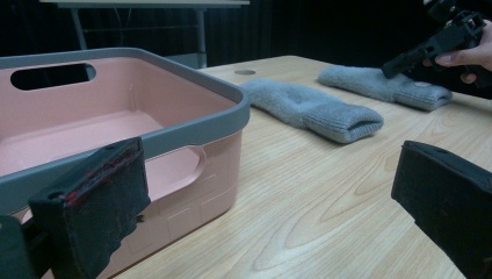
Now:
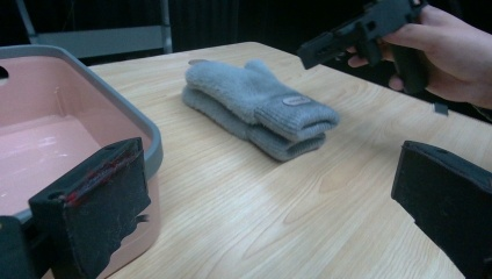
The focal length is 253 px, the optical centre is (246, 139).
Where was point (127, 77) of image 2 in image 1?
hidden
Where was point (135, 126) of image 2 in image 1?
[217, 95]
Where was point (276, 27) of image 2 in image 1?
[308, 46]
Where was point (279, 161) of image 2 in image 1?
[340, 143]
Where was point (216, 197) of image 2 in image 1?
[283, 172]
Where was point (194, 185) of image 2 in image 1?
[260, 163]
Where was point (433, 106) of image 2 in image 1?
[490, 101]
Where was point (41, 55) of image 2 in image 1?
[122, 56]
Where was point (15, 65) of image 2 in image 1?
[103, 65]
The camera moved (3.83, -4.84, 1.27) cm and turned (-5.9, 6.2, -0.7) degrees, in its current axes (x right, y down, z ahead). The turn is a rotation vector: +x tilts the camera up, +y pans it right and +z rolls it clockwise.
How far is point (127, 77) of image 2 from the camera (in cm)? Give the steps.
Same point in image 1: hidden, so can't triangulate
Estimated depth ≈ 45.9 cm
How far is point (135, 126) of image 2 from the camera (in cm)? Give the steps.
Same point in image 1: (217, 95)
Lens distortion: small
Corrected for the turn = (217, 95) rotated by (5.9, -6.2, 0.7) degrees = (188, 66)
Disparity in y = 66 − 126 = -60 px
Pixels from centre = 66 − 139 = -73 px
Depth = (focal length × move down − pixels from centre × move ahead) ÷ disparity = (253 × (-4.84) − (-73) × 1.27) ÷ (-60) = (-1224.52 − (-92.71)) ÷ (-60) = -1131.81 ÷ (-60) = 18.9 cm
